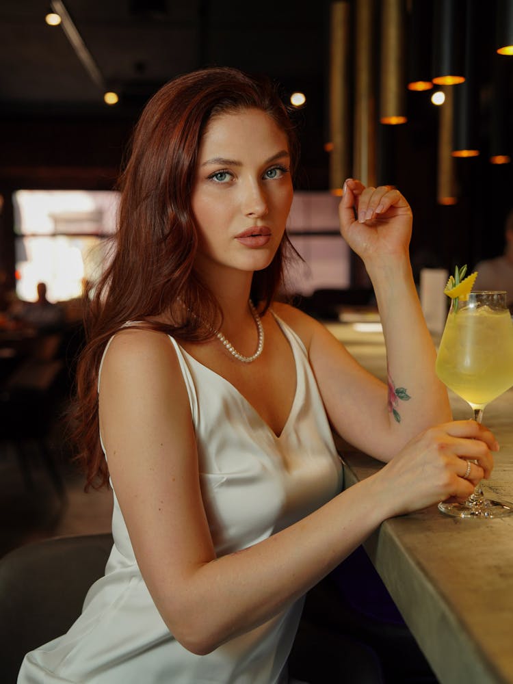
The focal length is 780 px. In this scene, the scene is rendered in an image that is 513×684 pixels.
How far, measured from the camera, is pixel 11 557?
130 cm

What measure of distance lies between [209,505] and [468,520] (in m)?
0.42

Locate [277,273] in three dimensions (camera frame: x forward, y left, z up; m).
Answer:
(1.72, -0.05, 0.15)

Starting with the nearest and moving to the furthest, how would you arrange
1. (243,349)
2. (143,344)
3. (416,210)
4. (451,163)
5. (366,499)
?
1. (366,499)
2. (143,344)
3. (243,349)
4. (451,163)
5. (416,210)

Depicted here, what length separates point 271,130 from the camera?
4.48 ft

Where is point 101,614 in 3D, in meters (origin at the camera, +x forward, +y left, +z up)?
(1.24, 0.25, -0.44)

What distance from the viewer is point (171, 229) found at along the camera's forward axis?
1.30m

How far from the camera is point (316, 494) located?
4.13 feet

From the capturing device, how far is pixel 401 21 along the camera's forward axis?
2.45m

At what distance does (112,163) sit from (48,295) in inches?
96.5

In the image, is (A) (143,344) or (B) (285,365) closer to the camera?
(A) (143,344)

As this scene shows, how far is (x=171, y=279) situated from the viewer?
133 centimetres

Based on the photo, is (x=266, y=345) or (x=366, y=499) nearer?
(x=366, y=499)

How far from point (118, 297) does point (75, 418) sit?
0.29 meters

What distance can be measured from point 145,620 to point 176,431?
319mm

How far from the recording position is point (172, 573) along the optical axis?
40.2 inches

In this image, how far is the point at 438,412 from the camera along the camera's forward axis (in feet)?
4.39

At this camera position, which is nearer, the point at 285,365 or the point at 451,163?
the point at 285,365

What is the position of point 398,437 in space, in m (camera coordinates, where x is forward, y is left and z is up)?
(1.34, -0.25, -0.16)

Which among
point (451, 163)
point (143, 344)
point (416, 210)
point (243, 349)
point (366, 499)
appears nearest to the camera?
point (366, 499)

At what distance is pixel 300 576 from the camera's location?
981mm

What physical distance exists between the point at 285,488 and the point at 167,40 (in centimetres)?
743

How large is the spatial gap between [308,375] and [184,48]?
24.1ft
